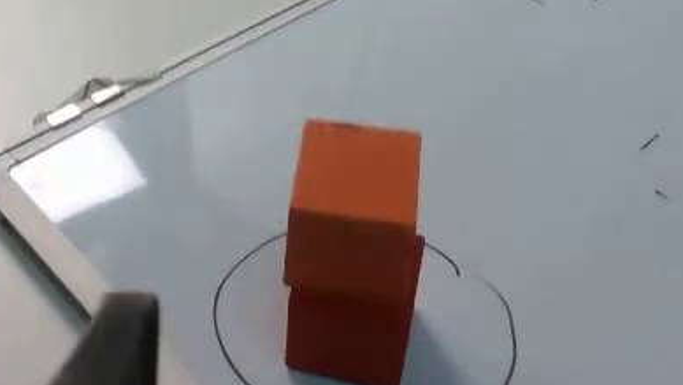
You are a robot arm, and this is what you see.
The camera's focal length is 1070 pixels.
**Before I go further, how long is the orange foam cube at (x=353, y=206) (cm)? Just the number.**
6.9

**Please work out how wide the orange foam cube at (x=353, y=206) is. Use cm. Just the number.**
4.7

